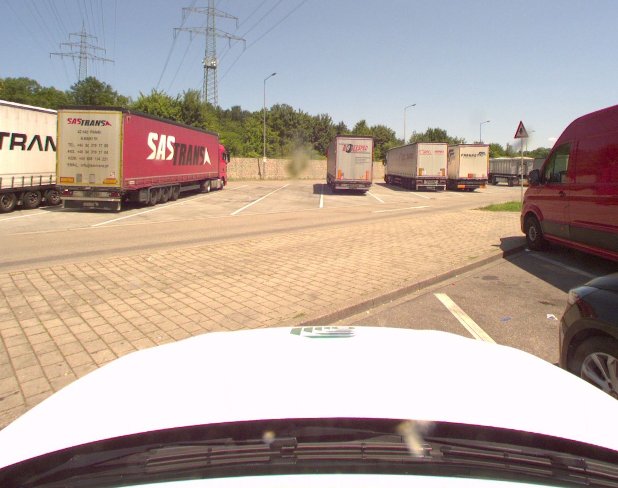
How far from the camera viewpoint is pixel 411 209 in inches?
667

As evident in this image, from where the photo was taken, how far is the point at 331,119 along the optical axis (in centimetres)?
6003

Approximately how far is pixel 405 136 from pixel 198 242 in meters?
62.9

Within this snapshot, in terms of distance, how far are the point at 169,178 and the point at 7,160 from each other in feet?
21.3

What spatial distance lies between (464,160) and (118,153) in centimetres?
2656

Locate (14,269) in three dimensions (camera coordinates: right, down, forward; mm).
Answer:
(-4688, 358, 6604)

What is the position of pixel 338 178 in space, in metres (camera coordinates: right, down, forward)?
(1.95, -4.40, 26.48)

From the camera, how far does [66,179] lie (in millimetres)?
15154

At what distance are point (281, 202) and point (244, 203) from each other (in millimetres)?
2107

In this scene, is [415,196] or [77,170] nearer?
[77,170]

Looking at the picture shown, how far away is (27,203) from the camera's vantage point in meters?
15.9

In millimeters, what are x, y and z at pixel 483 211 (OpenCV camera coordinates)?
(6317, -1169, 14307)

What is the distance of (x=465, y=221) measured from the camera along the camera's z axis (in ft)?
37.9

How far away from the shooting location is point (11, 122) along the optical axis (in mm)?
14395

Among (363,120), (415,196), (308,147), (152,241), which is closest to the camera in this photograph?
(152,241)

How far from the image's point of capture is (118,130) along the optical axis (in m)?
14.5

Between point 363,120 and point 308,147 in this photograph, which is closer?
point 308,147

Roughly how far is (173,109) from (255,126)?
1176 cm

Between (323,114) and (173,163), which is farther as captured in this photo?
(323,114)

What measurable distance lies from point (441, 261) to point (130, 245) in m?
6.30

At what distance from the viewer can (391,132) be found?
70645 mm

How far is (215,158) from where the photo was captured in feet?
89.5

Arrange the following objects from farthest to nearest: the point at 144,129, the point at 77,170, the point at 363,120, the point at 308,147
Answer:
the point at 363,120 → the point at 308,147 → the point at 144,129 → the point at 77,170
